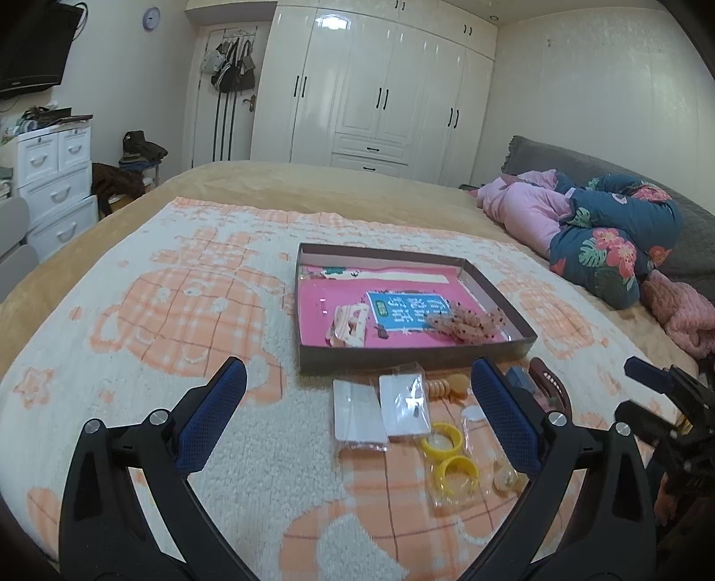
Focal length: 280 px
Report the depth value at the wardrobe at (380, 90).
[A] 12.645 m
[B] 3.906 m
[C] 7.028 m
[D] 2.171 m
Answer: [D]
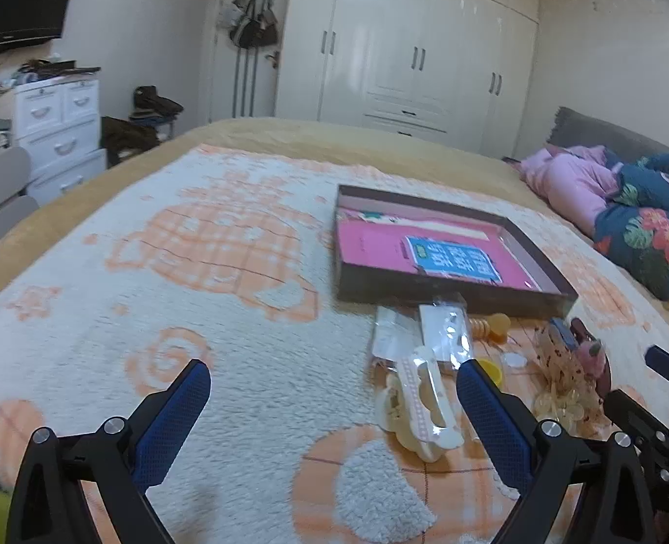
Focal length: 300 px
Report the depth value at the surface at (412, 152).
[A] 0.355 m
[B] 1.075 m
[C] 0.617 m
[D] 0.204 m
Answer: [B]
